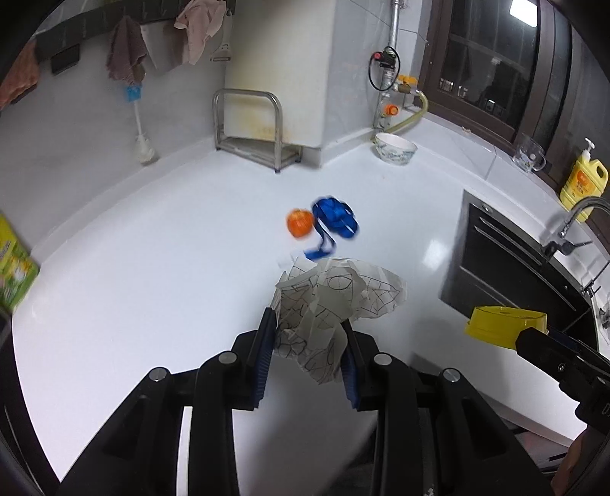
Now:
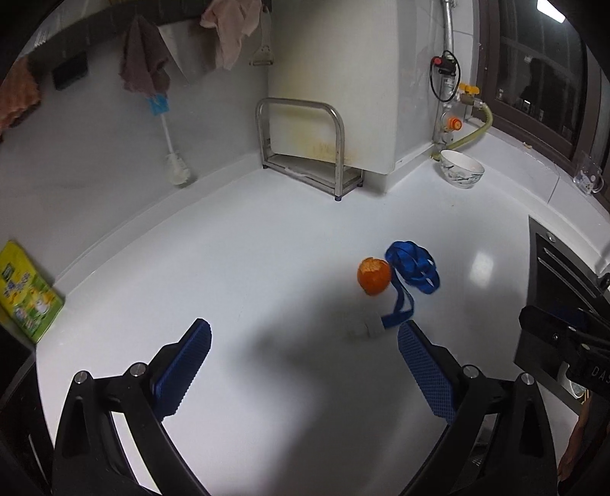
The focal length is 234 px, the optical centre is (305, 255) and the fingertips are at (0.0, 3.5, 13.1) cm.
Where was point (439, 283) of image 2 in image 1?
[358, 230]
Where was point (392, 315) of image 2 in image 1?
[314, 252]
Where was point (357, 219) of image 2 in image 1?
[293, 187]
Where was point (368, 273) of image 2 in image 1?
[295, 221]
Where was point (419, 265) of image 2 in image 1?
[338, 214]
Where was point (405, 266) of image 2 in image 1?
[327, 216]
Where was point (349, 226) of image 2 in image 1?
[285, 191]
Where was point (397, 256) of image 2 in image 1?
[321, 210]
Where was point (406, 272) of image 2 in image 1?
[328, 221]
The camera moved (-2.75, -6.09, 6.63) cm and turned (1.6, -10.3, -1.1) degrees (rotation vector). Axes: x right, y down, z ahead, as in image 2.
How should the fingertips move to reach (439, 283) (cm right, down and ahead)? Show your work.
In image 1: (358, 230)
Lens distortion: too large to triangulate
Depth by eye ~ 26.4 cm
Right of the camera ~ 17.3 cm
Down from the camera ~ 3.5 cm
From the fingertips = (right, down, depth) - fingertips = (17.3, 3.5, 26.4) - (0.0, 3.5, 13.1) = (17.3, 0.0, 13.3) cm
Between the fingers? no
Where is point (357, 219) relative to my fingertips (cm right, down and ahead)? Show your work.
In image 1: (293, 187)
Lens distortion: too large to triangulate
Depth by eye ~ 36.6 cm
Right of the camera ~ 8.4 cm
Down from the camera ~ -5.8 cm
From the fingertips = (right, down, depth) - fingertips = (8.4, -5.8, 36.6) - (0.0, 3.5, 13.1) = (8.4, -9.3, 23.5) cm
Between the fingers? no
